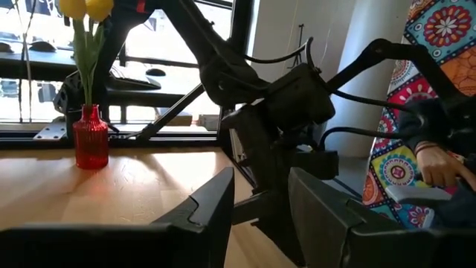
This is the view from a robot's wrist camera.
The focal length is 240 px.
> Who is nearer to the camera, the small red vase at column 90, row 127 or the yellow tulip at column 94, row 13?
yellow tulip
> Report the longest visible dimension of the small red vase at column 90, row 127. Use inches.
4.9
